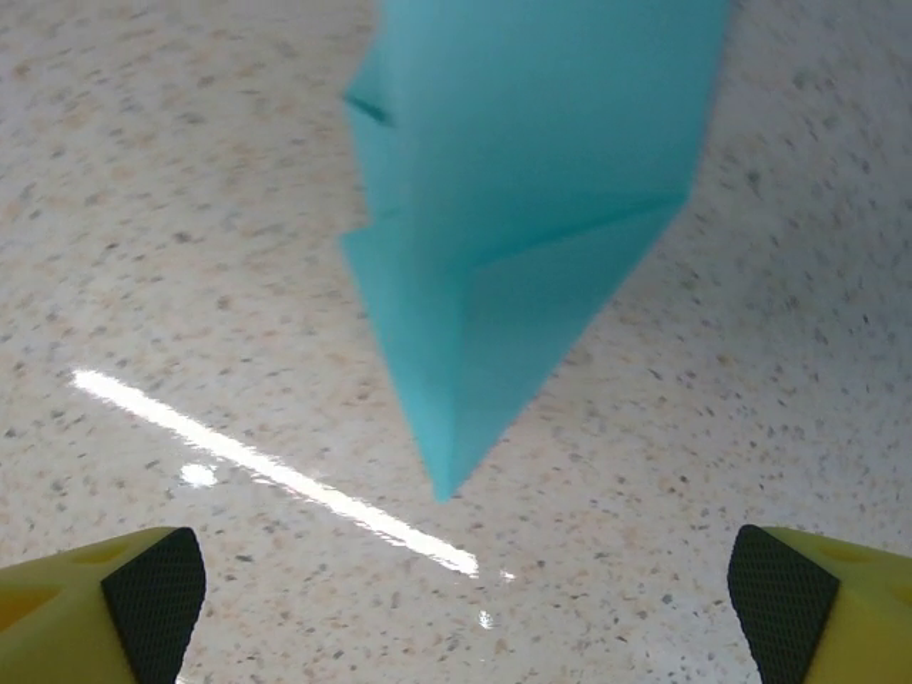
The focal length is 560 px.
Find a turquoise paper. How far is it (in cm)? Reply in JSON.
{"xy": [527, 128], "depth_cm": 15.5}
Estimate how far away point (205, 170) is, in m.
0.175
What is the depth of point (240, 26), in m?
0.168
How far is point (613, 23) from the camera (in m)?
0.155
